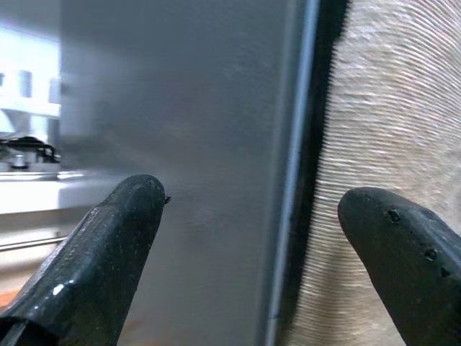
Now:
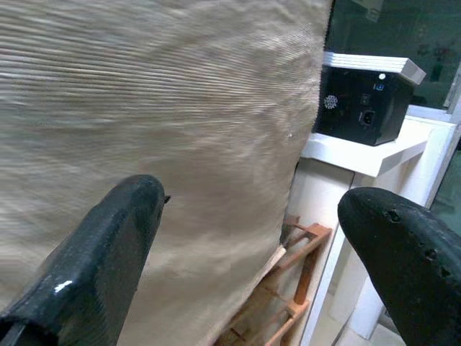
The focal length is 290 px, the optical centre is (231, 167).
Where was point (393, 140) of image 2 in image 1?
out of view
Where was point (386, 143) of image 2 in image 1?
out of view
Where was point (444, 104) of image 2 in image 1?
out of view
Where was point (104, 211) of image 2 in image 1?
on the gripper
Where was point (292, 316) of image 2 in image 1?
out of view
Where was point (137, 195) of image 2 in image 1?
on the gripper
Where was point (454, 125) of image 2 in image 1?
out of view
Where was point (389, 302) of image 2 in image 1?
on the gripper
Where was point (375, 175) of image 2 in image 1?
out of view
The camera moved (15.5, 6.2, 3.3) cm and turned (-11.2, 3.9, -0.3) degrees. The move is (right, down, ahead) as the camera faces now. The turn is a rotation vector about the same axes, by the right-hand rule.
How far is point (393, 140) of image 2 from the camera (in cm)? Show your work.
In image 1: out of view, so can't triangulate
Depth by eye: about 69.6 cm
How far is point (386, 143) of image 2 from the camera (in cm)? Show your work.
In image 1: out of view, so can't triangulate
Depth by eye: about 63.9 cm
